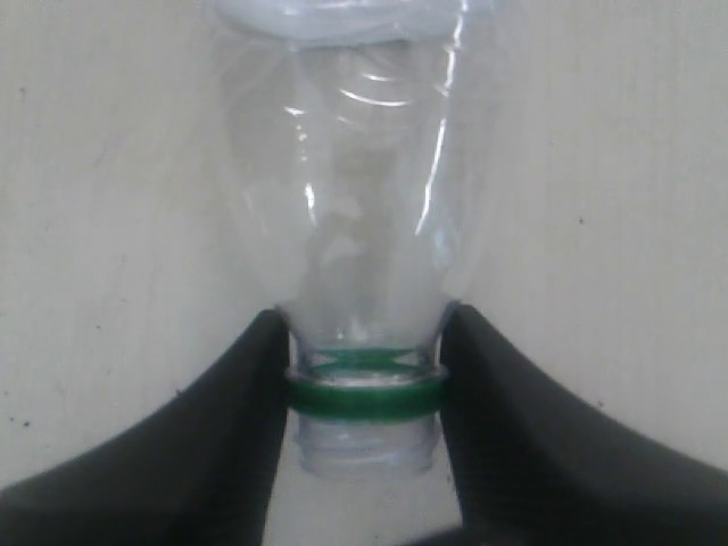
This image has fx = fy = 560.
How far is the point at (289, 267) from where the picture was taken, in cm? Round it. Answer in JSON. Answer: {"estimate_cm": 14}
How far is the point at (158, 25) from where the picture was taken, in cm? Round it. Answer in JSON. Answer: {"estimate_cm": 15}
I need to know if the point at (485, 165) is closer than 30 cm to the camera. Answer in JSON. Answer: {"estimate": true}
